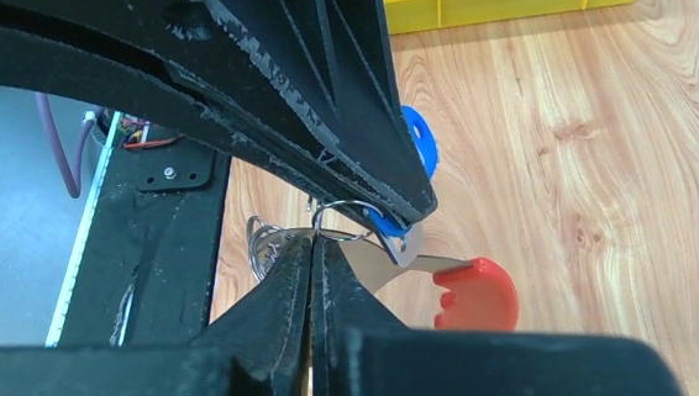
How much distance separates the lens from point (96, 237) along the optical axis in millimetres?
437

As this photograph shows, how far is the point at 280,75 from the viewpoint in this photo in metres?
0.101

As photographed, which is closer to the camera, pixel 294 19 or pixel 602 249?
pixel 294 19

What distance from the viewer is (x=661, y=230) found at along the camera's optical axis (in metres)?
0.376

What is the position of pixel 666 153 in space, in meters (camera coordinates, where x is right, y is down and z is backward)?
(0.232, -0.033, -0.404)

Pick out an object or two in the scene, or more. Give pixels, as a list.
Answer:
- keyring (339, 211)

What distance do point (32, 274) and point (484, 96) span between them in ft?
1.350

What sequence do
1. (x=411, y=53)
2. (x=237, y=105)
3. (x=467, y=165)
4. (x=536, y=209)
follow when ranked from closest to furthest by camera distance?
(x=237, y=105), (x=536, y=209), (x=467, y=165), (x=411, y=53)

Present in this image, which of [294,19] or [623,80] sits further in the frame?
[623,80]

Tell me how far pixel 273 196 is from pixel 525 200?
19.6 centimetres

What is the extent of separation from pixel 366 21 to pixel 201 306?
313 mm

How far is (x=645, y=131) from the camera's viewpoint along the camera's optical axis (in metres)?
0.416

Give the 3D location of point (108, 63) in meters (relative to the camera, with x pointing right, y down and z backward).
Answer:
(-0.045, -0.025, -0.094)

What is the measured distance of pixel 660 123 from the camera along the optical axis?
418mm

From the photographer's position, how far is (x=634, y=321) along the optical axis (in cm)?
34.9

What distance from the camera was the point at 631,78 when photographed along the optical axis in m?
0.442

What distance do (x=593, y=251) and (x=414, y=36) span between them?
25.1cm

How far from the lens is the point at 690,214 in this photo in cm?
37.9
